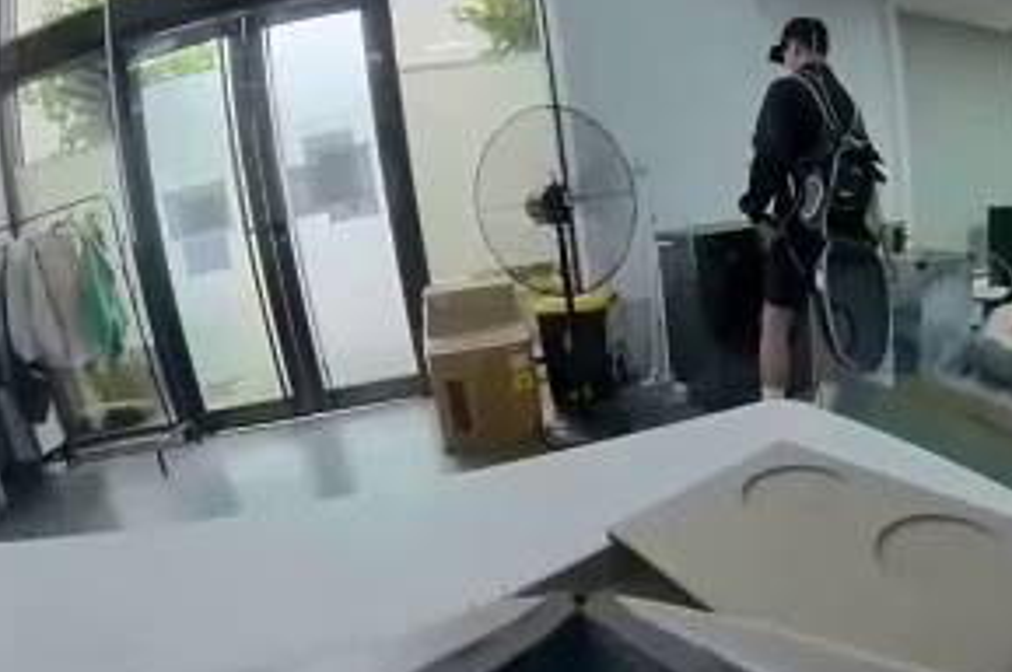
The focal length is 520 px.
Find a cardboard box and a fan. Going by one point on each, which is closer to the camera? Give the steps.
Cardboard box: at (484, 376), depth ≈ 234.3 cm
Fan: at (555, 194), depth ≈ 208.8 cm
Compare the depths: 208.8 < 234.3
Answer: fan
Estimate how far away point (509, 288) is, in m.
2.690
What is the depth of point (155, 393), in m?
2.598
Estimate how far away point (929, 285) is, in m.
2.678
